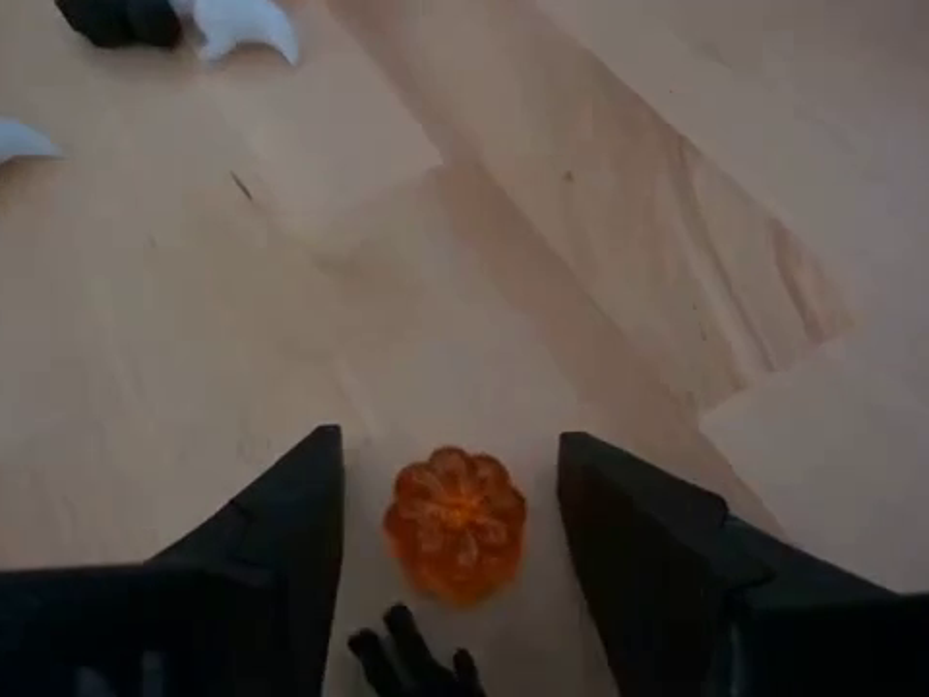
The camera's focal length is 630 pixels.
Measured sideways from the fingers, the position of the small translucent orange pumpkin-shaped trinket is 0.6 cm left.
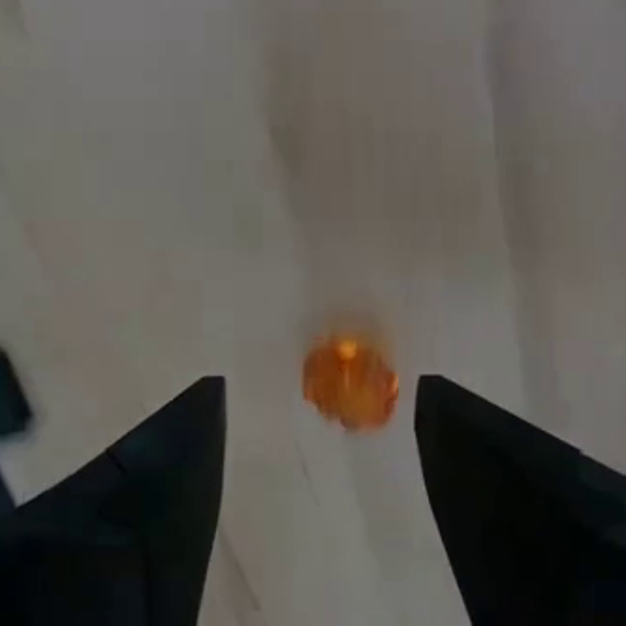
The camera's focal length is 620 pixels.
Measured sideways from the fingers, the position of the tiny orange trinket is 0.8 cm right.
